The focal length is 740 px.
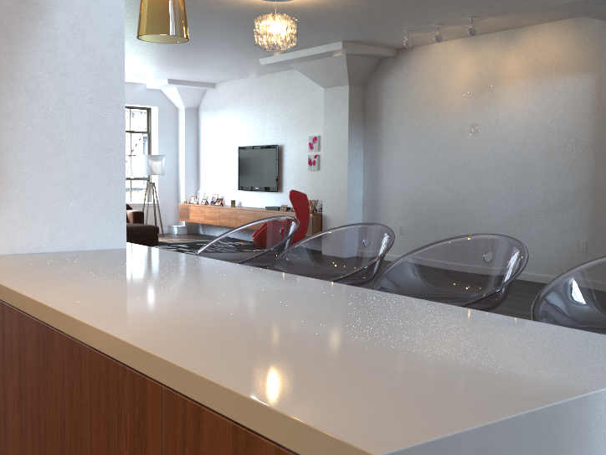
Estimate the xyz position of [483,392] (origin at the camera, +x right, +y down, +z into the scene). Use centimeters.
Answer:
(29, 27, 119)

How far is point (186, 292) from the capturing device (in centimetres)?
221

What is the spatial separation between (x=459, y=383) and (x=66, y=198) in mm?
2483

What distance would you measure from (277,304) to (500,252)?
0.88m

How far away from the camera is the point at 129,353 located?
154 cm

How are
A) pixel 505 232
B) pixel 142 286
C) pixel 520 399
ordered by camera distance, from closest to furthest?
pixel 520 399
pixel 142 286
pixel 505 232

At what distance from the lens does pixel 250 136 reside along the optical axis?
13.6 meters

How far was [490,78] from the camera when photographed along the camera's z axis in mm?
9109

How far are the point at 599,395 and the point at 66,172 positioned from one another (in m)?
2.65

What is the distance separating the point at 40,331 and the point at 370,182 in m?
9.18

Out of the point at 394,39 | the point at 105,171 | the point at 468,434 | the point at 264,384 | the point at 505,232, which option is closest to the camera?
the point at 468,434

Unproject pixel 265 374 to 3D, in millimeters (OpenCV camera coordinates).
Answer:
(-65, 257, 1295)

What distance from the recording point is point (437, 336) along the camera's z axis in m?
1.62

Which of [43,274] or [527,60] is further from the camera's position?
[527,60]

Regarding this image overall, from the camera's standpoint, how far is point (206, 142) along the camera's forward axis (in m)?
15.0

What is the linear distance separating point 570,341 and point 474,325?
24cm

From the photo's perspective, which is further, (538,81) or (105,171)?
(538,81)

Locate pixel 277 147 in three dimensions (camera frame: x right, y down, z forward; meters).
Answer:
(-0.44, -1.38, 12.82)

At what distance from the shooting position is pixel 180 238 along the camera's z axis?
14.2 meters

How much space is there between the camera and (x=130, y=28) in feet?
30.2

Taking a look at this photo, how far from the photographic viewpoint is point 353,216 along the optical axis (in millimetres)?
11075

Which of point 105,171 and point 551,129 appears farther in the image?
point 551,129

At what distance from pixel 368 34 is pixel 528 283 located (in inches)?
144
